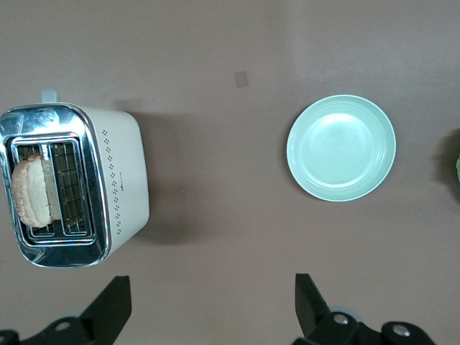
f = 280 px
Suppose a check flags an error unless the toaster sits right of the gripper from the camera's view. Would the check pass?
no
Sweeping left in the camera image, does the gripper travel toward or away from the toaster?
toward
